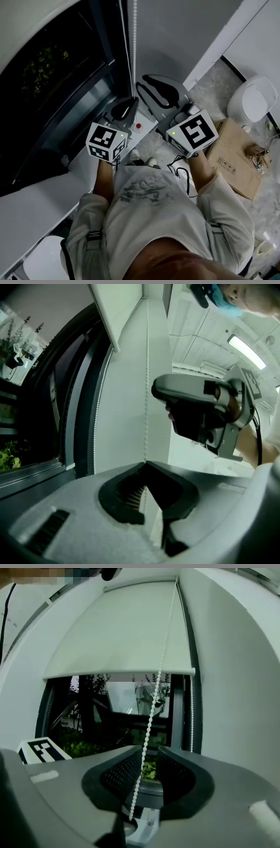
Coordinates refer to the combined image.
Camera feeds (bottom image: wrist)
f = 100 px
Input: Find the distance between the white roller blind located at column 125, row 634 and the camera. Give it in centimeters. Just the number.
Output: 32.0
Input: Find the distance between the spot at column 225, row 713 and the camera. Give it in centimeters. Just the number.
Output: 12.7
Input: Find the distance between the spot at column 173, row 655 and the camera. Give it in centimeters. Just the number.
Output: 26.3
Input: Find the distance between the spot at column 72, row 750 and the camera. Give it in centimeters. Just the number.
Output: 65.9
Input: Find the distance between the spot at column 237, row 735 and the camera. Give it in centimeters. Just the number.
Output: 9.3
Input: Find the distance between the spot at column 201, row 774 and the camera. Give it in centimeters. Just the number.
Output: 4.5
